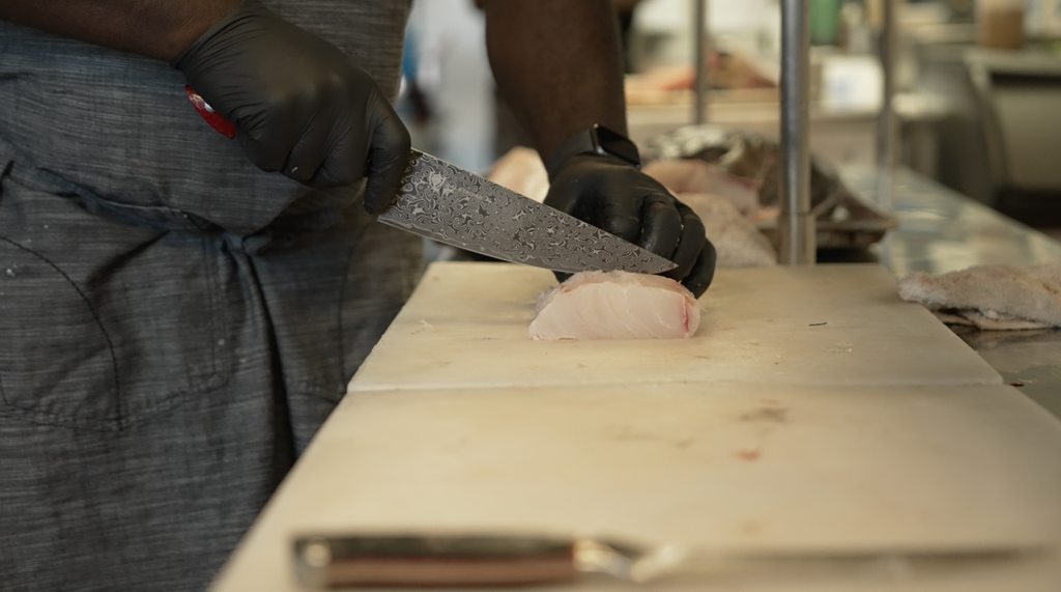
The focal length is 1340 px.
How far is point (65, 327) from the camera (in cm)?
92.5
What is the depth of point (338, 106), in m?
0.838
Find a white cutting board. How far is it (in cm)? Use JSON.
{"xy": [721, 348], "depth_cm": 80.0}
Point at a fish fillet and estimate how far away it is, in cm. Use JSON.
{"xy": [617, 308], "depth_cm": 82.3}
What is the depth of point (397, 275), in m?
1.102
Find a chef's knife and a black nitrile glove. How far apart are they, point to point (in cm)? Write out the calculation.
Chef's knife: pixel (490, 218), depth ≈ 88.5 cm
Black nitrile glove: pixel (634, 214), depth ≈ 93.2 cm
Offset across the image ≈ 9.9 cm
Depth offset = 93.2 − 88.5 = 4.7 cm
Total distance = √(offset across the image² + depth offset²) = √(9.9² + 4.7²) = 11.0 cm
